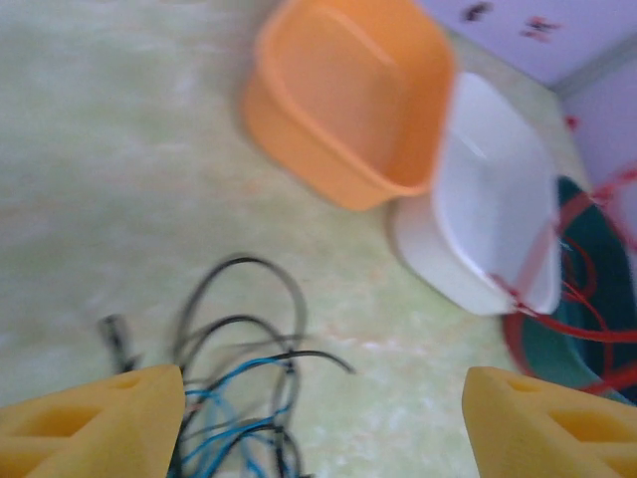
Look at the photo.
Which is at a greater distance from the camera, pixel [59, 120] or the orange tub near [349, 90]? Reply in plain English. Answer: The orange tub near [349, 90] is the more distant one.
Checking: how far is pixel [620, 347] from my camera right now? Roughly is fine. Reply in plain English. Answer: The camera is 43 centimeters from pixel [620, 347].
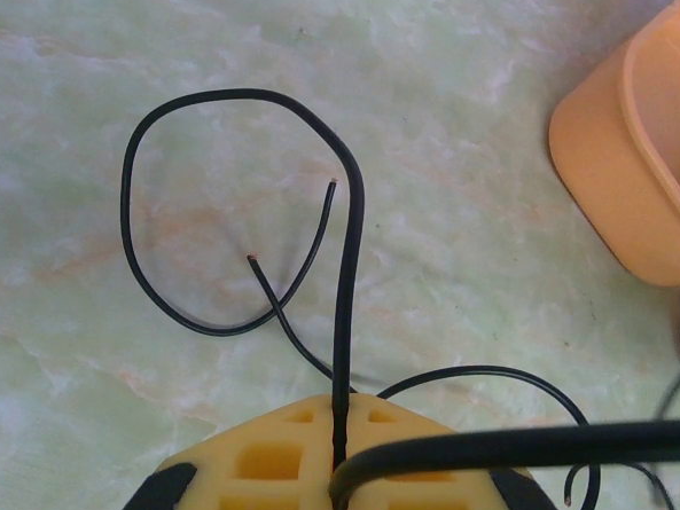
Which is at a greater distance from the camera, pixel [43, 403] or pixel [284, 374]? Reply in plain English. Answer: Pixel [284, 374] is the more distant one.
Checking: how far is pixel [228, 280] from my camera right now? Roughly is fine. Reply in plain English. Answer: The camera is 20 centimeters from pixel [228, 280].
